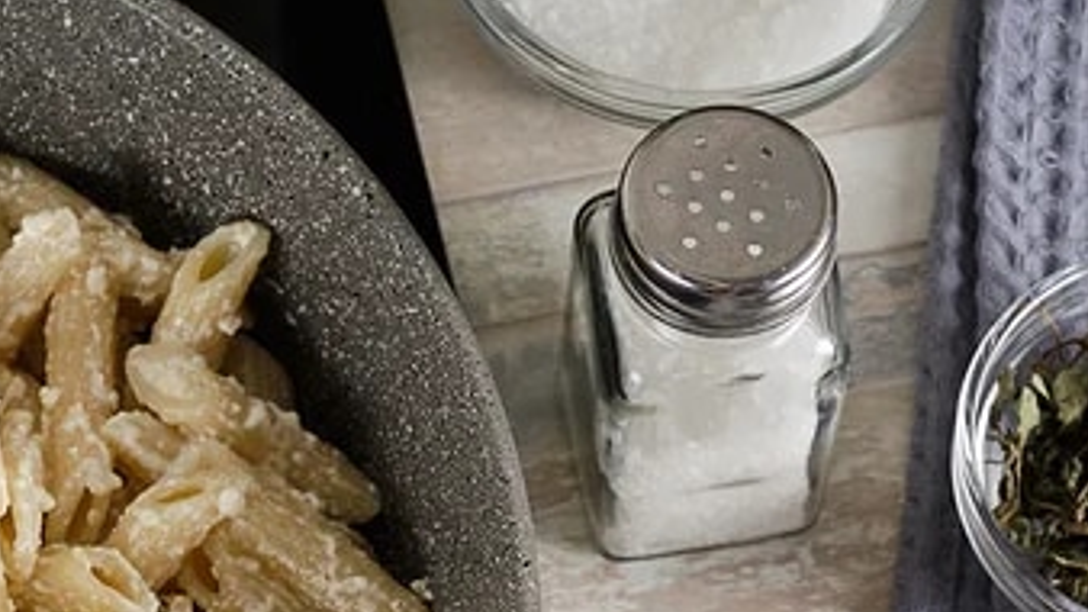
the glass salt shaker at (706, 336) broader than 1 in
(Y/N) Y
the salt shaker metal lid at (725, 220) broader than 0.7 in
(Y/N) Y
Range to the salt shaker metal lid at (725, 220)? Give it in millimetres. 717 mm
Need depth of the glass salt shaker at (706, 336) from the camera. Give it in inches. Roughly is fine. 29 in
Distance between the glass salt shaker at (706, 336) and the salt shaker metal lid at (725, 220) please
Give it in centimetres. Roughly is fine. 2 cm
